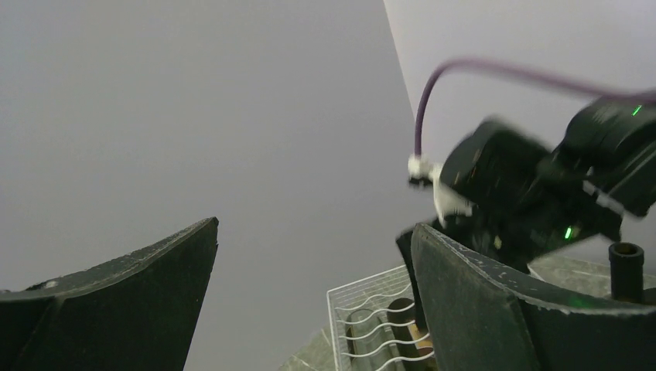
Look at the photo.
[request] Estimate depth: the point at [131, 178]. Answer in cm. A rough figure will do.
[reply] 57 centimeters
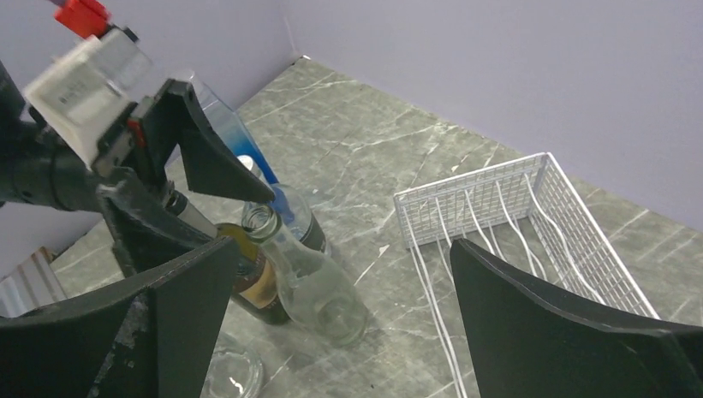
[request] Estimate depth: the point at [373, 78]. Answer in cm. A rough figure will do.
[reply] 80 centimeters
